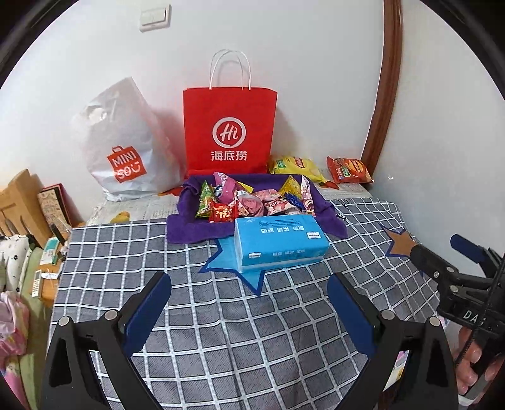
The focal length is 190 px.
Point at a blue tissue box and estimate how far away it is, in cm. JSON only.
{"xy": [283, 241], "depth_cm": 31.1}
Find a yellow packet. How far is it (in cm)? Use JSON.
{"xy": [284, 164], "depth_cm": 57.8}
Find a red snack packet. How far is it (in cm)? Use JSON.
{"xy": [346, 171], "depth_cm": 62.6}
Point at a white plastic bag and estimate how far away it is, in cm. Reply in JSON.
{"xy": [125, 145], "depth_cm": 36.3}
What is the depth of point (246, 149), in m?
0.492
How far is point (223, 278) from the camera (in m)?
0.313
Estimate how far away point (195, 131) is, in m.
0.438
